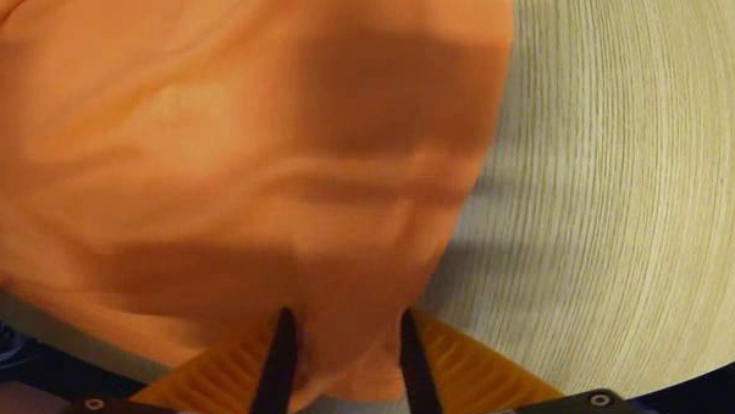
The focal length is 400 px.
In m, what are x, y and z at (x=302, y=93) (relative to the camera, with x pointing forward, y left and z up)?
(0.132, 0.023, 0.045)

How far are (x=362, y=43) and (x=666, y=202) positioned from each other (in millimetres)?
153

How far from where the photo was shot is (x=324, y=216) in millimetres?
136

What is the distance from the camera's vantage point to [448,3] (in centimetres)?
12.9

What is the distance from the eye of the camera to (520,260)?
5.49 inches

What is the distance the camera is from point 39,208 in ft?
0.418

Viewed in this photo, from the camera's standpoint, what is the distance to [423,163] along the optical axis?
136mm

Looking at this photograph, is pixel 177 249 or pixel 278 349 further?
pixel 177 249

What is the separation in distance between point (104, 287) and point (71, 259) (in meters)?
0.020

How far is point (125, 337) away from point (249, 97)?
0.127m

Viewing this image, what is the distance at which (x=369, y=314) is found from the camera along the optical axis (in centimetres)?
14.0

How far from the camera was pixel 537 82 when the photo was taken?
0.136 m

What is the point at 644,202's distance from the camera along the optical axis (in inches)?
5.47

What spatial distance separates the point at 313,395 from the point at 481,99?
5.76 inches

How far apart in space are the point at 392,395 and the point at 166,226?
0.118 meters

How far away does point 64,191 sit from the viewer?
12.9 cm

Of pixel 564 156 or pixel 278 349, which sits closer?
pixel 278 349

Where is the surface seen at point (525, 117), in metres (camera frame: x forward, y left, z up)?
(0.137, -0.060, 0.036)

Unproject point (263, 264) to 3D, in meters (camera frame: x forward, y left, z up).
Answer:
(0.138, 0.037, -0.024)

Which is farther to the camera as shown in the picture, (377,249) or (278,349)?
(377,249)

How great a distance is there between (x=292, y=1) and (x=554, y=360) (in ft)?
0.642
